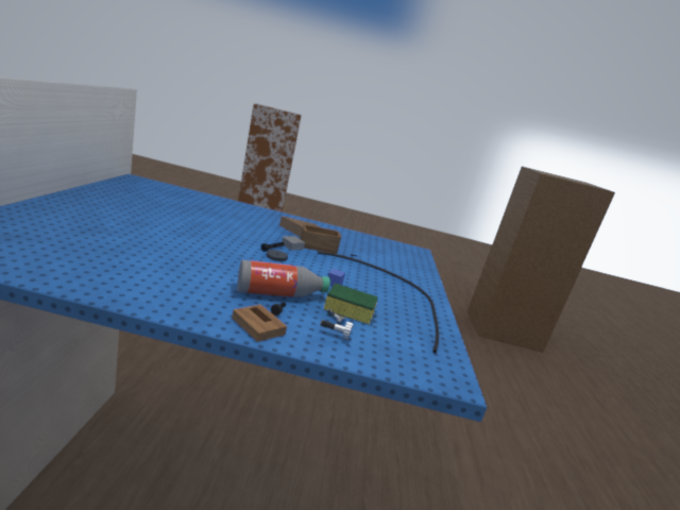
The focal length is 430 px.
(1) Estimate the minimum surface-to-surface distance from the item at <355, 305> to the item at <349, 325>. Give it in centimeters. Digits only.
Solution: 6
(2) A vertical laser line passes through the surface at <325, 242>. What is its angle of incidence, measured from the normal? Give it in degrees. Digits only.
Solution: 90
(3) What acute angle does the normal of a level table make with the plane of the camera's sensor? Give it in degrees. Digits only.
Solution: 19
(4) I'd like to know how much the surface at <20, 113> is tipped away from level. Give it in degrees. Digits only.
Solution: 90
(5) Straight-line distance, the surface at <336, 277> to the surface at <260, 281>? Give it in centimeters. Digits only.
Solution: 18
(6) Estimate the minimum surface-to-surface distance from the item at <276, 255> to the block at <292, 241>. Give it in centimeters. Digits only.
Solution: 5
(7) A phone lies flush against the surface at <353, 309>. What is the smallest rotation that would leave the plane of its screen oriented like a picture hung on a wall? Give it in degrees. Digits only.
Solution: 1
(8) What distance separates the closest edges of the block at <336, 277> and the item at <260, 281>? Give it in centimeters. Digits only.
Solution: 5
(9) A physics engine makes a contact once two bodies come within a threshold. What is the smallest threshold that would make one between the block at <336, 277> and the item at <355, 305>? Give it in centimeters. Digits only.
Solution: 5
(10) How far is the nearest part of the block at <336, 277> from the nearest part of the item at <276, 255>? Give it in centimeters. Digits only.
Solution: 12
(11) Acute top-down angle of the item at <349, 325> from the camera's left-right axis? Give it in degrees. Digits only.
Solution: 12
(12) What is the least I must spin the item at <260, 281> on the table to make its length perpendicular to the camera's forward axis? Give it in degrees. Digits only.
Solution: 16
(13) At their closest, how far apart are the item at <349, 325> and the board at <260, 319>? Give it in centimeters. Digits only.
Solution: 6
